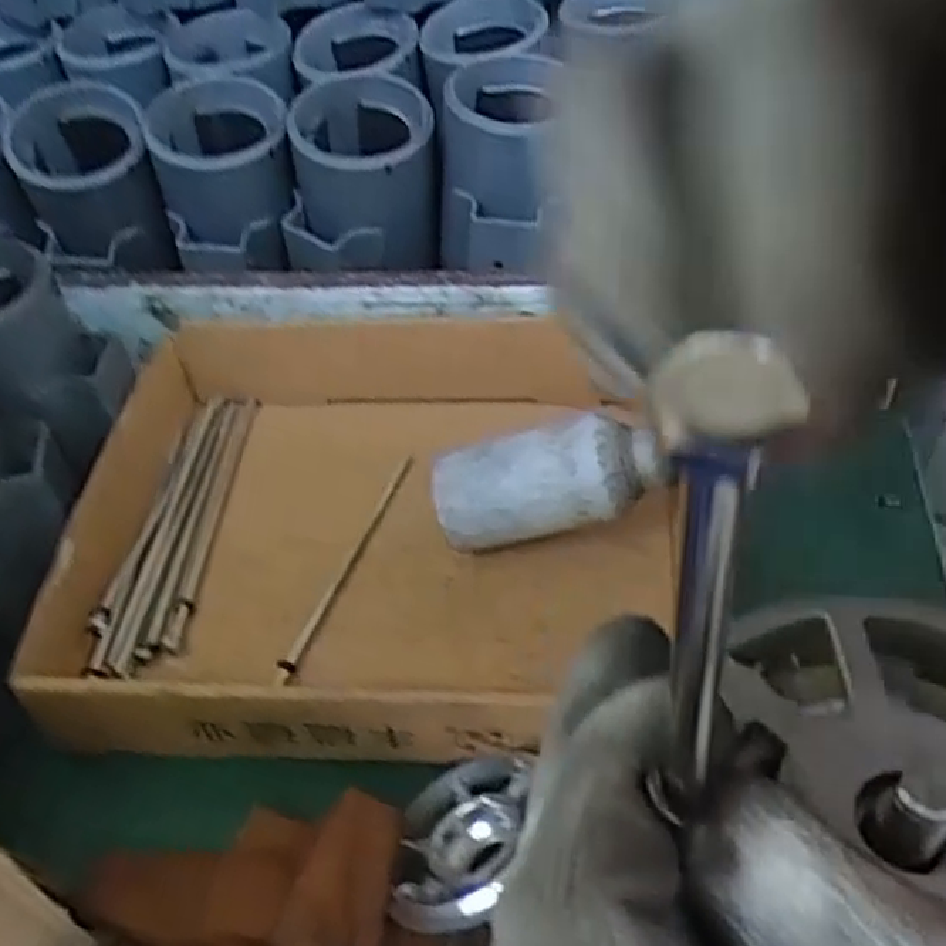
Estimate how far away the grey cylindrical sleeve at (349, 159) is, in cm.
57.8
